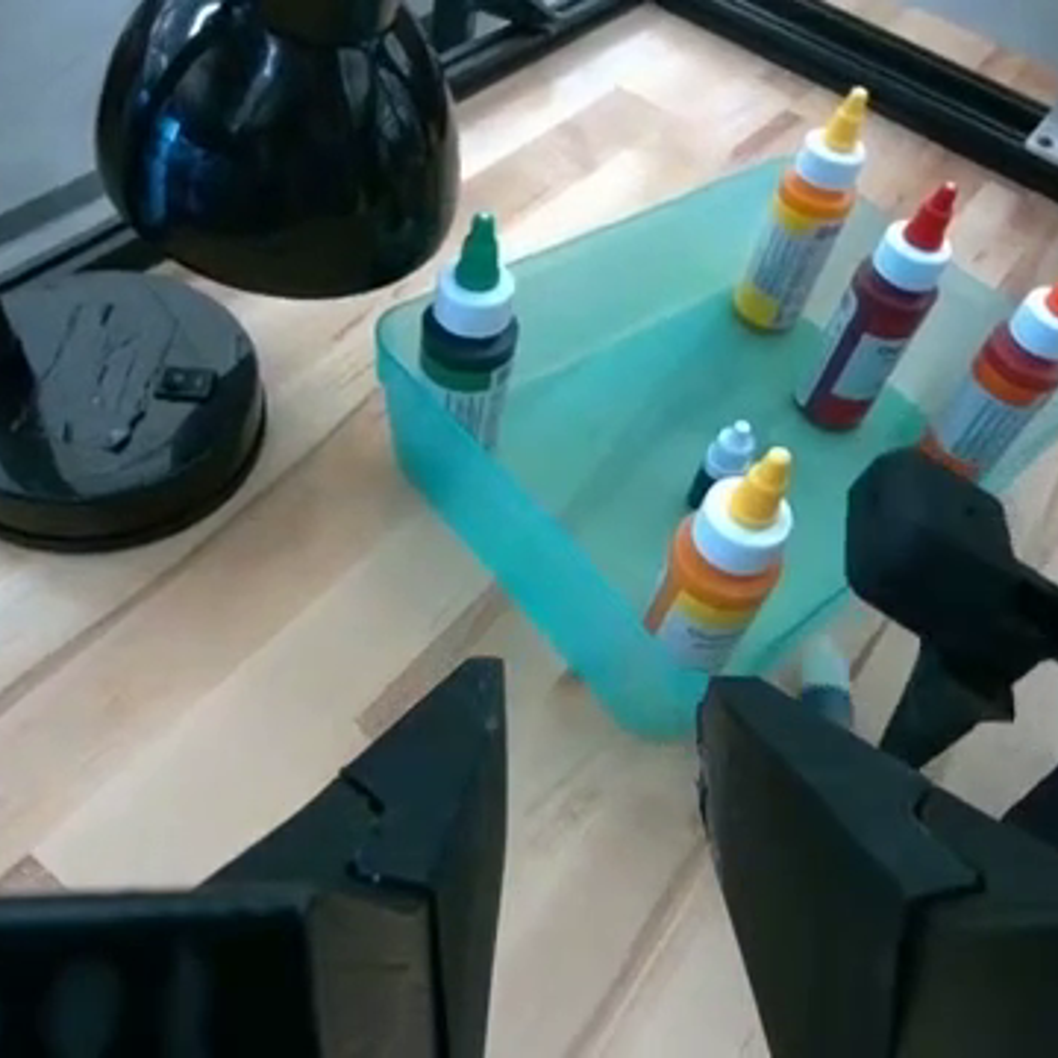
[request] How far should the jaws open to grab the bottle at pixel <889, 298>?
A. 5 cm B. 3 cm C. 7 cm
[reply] B
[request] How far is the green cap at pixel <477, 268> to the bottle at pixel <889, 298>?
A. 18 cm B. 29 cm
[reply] A
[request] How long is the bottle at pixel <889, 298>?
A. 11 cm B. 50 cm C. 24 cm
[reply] A
